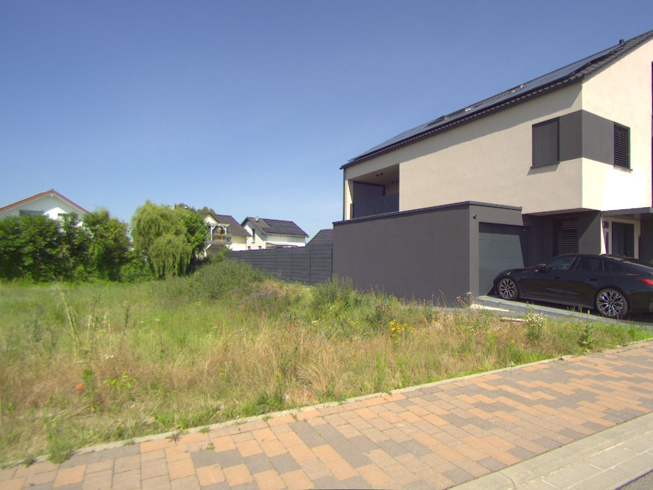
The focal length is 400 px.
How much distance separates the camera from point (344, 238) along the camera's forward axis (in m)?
18.0

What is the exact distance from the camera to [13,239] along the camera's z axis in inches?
1213

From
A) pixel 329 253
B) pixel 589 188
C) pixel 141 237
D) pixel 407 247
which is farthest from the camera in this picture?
pixel 141 237

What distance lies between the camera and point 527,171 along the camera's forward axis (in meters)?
12.8

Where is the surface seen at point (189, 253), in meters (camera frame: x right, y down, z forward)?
(-12.64, 0.78, 37.96)

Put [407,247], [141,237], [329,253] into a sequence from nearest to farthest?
[407,247] → [329,253] → [141,237]

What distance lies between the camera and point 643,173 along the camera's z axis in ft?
43.8

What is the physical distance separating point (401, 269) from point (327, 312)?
306 centimetres

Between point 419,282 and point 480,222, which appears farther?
point 419,282

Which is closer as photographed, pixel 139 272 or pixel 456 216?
pixel 456 216

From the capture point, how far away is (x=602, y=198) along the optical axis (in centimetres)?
1199

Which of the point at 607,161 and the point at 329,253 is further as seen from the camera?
the point at 329,253

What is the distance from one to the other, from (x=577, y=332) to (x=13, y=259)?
3730cm

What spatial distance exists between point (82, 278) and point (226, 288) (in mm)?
18994

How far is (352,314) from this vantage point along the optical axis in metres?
13.2

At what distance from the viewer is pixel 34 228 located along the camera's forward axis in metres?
31.6

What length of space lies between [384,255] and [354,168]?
321 inches

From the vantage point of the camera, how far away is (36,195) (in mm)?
44018

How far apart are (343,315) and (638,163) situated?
11.2m

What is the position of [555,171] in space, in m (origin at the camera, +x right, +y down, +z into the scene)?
(7.02, -2.16, 11.94)

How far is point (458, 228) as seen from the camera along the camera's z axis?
1214 centimetres

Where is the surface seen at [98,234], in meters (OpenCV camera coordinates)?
(-17.96, -0.77, 32.95)

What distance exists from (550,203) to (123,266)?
1352 inches
